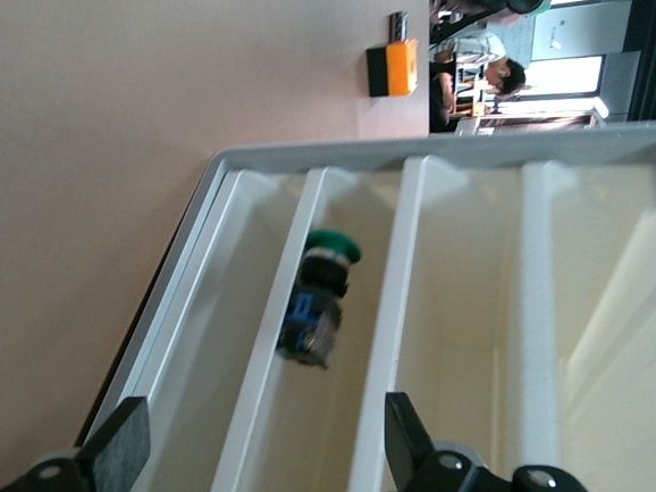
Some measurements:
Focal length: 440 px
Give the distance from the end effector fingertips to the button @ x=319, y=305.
9.3 cm
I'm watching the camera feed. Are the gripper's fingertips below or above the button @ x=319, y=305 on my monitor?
below
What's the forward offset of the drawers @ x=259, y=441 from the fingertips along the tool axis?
5.5 cm
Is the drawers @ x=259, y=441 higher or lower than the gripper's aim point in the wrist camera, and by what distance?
down: 4.4 cm
